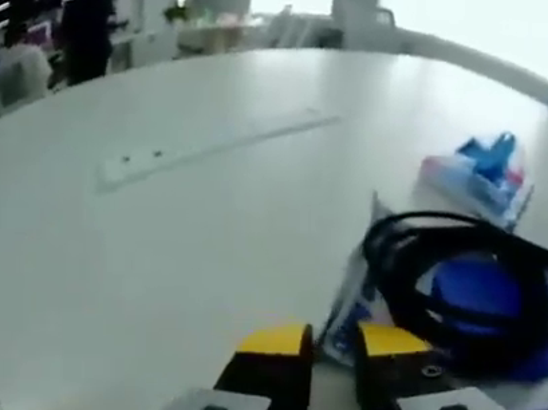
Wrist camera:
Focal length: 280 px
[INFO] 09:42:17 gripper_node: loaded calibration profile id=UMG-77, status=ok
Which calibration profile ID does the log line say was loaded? The log line says calibration profile UMG-77 was loaded.
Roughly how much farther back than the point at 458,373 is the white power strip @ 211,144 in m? 0.183 m.
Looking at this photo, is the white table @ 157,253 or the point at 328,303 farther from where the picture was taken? The white table @ 157,253.
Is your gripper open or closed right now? My gripper is partly open, with a gap between its two fingers.
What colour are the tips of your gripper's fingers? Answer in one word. Yellow
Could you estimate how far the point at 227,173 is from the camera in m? 0.229 m.
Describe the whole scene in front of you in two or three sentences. A large white table fills most of the view, with a long, thin white strip lying across it. On the right are a coiled black cable and some blue and white plastic packages, and the gripper's fingers reach in from the bottom. Behind the table is a bright, blurry room with a dark figure or shape at the upper left.
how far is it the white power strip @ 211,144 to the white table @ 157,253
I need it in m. 0.143 m.
